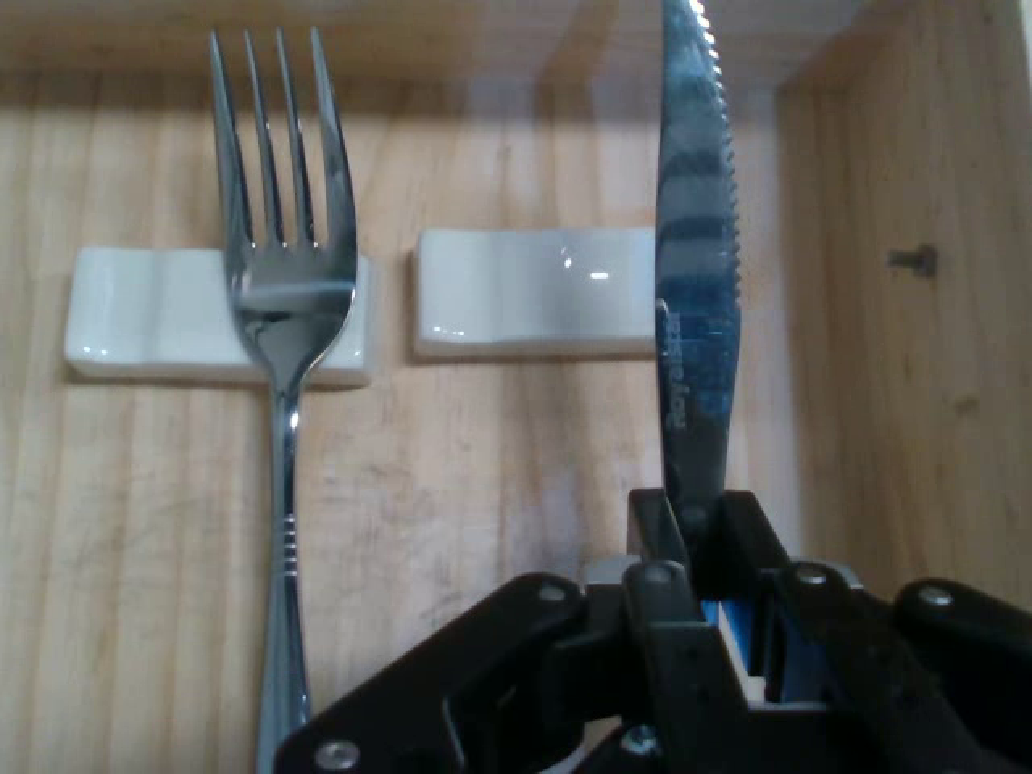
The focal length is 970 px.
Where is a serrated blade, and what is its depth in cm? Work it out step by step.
Location: (697, 291)
Endpoints: (655, 279), (737, 279)
Size in the image = 737 - 655 = 82 px
Physical size ≈ 1.5 cm
Distance from the camera = focal length · physical size / size in the image = 970 · 1.5 / 82 = 17.7 cm
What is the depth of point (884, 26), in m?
0.254
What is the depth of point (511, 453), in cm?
26.1
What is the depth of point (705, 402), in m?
0.177
